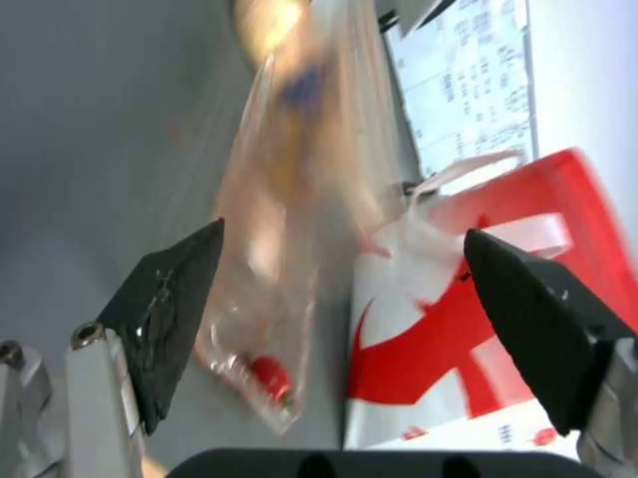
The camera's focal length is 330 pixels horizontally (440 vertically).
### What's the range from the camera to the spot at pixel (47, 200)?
It's roughly 13.1 cm from the lens.

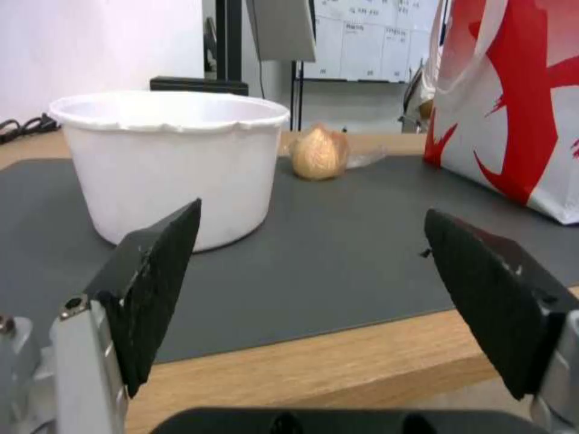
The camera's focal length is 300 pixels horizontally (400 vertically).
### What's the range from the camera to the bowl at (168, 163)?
It's roughly 22.6 cm from the lens.

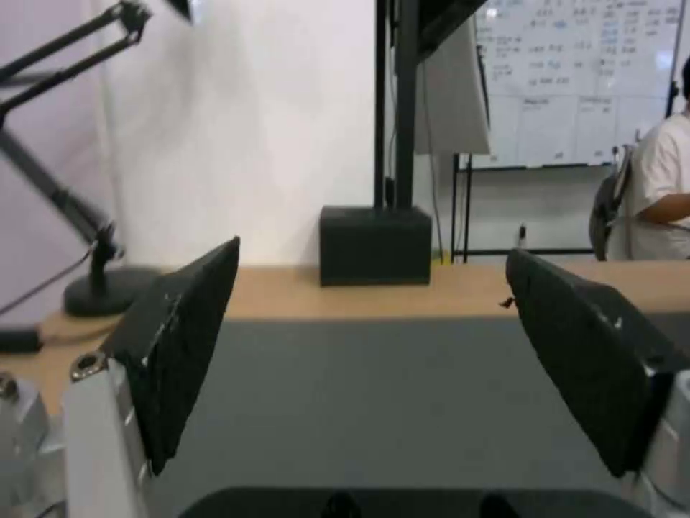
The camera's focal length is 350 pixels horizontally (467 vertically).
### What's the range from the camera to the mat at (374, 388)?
It's roughly 36.7 cm from the lens.

